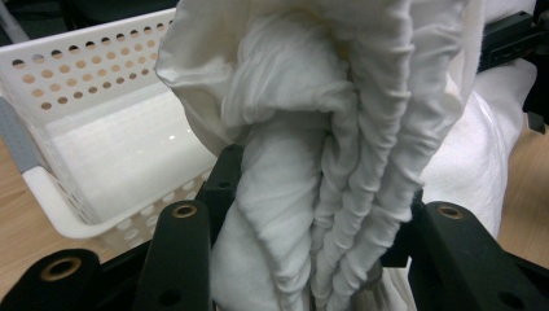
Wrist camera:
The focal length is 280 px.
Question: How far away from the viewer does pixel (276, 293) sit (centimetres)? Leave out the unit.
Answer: 7.2

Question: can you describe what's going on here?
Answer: a bunched-up piece of fabric with gathered edges is held up close to the camera, between dark gripper parts. behind it there's a plastic basket with round holes on a wooden-looking surface, and more fabric off to the right.

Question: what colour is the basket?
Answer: white, with a grey handle

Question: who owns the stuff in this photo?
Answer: i can't tell who owns it just from the photo.

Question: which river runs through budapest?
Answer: the danube

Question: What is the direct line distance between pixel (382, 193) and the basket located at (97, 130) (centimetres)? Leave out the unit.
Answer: 32.0

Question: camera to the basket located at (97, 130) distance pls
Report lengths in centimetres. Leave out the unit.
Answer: 29.9

